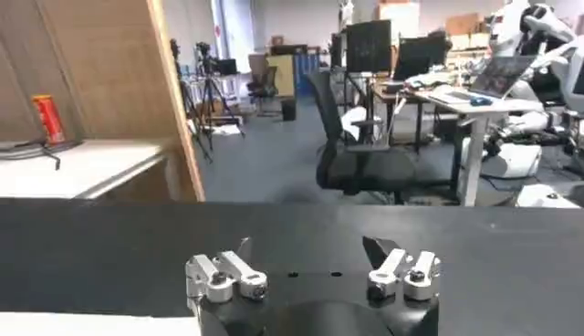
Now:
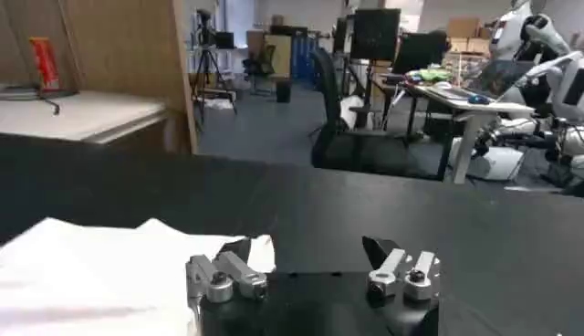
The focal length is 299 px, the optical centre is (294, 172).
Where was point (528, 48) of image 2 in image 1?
[531, 39]
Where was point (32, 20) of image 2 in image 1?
[37, 79]
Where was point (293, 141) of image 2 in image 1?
[301, 159]
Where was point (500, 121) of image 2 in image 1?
[508, 119]
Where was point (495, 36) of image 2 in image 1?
[493, 31]
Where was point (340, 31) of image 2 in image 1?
[336, 46]
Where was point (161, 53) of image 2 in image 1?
[156, 95]
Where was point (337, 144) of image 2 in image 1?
[340, 162]
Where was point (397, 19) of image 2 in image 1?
[388, 30]
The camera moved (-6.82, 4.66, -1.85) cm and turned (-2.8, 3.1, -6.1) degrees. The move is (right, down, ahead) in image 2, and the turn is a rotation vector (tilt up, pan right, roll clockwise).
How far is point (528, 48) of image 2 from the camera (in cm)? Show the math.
Same point in image 1: (531, 39)
Lens distortion: small
Without the rotation = (531, 39) rotated by (2.8, -3.1, 6.1) degrees = (523, 52)
Disparity in x = 523 - 528 = -5 px, too small to triangulate
Estimated depth ≈ 268.7 cm
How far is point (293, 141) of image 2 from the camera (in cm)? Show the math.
Same point in image 1: (301, 159)
Lens distortion: small
Without the rotation = (301, 159) rotated by (2.8, -3.1, 6.1) degrees = (287, 144)
Disparity in x = 287 - 293 = -6 px, too small to triangulate
Estimated depth ≈ 345.7 cm
